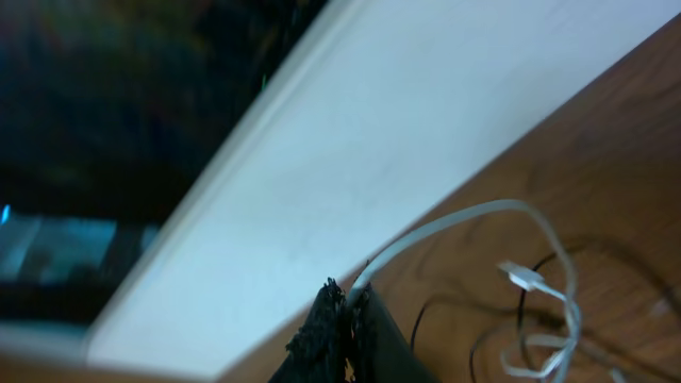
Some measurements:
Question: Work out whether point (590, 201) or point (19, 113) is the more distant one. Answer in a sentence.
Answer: In terms of distance to the camera, between point (590, 201) and point (19, 113) the larger belongs to point (19, 113).

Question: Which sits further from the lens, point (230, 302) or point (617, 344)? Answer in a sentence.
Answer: Comparing point (230, 302) and point (617, 344), the more distant object is point (230, 302).

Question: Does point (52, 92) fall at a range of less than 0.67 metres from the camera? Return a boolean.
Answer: False

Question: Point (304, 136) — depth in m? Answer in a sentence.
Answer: The range from the camera to point (304, 136) is 0.533 metres.

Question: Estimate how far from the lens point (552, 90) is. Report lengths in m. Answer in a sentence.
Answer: From the lens, point (552, 90) is about 0.534 metres away.

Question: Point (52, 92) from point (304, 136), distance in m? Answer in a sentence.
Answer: Measured in 3D, the distance from point (52, 92) to point (304, 136) is 1.398 metres.

